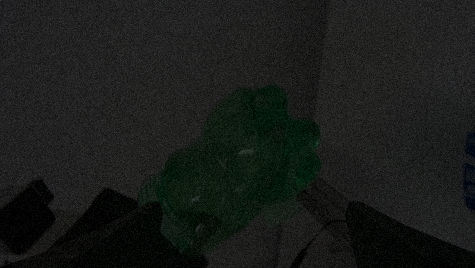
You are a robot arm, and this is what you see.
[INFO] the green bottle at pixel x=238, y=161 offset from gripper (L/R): left 7 millimeters
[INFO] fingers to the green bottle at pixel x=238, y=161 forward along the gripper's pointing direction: 18 millimeters
